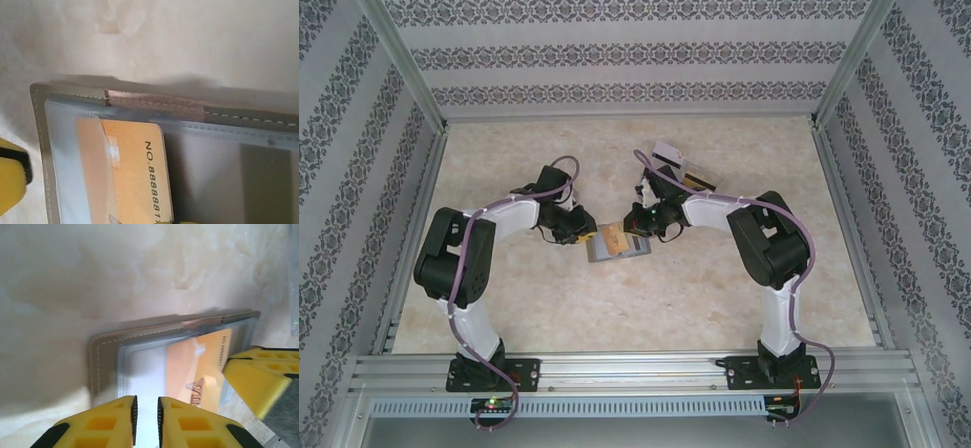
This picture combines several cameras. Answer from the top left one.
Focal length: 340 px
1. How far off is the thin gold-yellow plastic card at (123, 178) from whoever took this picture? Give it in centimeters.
approximately 10.9 centimeters
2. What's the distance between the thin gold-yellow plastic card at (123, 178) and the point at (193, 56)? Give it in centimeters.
approximately 4.4 centimeters
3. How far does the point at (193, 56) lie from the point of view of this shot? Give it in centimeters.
approximately 9.8 centimeters
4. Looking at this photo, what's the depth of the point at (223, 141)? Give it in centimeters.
approximately 8.4 centimeters
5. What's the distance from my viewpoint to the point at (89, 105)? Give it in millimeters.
approximately 133 millimeters
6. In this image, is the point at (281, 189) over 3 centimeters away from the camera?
yes
